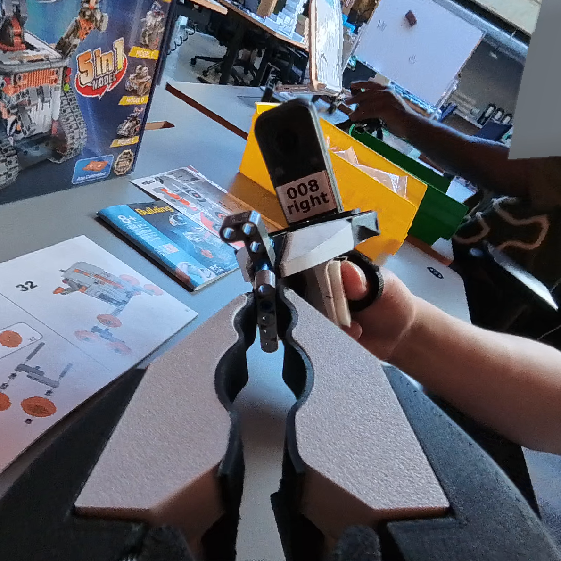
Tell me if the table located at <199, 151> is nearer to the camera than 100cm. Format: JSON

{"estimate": true}

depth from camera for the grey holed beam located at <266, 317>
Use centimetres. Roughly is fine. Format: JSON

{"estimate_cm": 14}

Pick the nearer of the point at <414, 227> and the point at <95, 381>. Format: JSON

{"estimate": "point at <95, 381>"}

